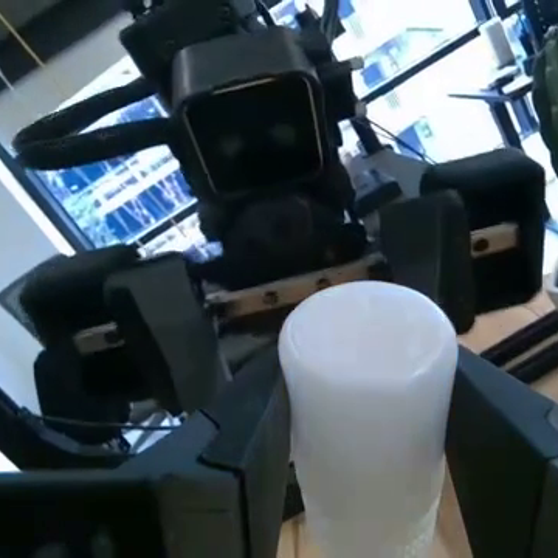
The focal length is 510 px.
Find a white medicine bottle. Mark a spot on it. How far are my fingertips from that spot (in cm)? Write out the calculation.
Where the fingertips would meet: pixel (365, 364), depth ≈ 10.9 cm
White medicine bottle: pixel (371, 386), depth ≈ 8.2 cm
Forward = object depth - fingertip depth = 8.2 - 10.9 = -2.7 cm
Right of the fingertips ≈ -0.2 cm
Down from the fingertips ≈ -0.1 cm
Straight-line distance = sqrt(forward^2 + right^2 + down^2) = sqrt((-2.7)^2 + (-0.2)^2 + (-0.1)^2) = 2.7 cm
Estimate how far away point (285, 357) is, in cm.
8.9
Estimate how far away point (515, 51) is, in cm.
246.1
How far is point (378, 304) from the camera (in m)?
0.10
